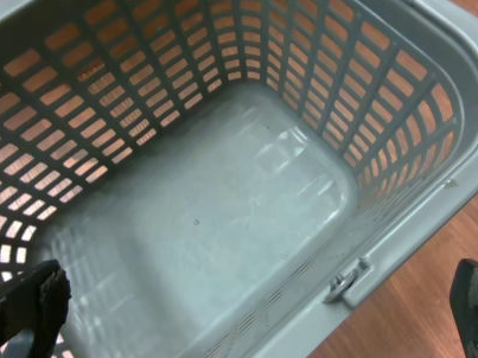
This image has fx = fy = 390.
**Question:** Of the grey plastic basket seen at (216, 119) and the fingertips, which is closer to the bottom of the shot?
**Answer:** The fingertips

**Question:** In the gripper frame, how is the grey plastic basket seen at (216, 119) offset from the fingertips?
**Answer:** Left by 57mm, down by 114mm, forward by 387mm

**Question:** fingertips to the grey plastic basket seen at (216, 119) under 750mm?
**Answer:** Yes

